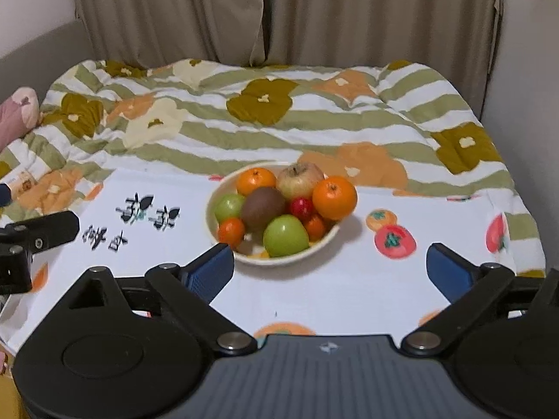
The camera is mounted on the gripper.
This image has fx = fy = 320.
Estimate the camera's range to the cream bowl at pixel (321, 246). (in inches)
15.1in
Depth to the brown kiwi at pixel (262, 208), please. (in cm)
39.7cm
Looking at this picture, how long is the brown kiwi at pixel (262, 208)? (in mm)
66mm
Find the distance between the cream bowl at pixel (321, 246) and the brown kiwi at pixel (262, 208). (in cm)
8.7cm
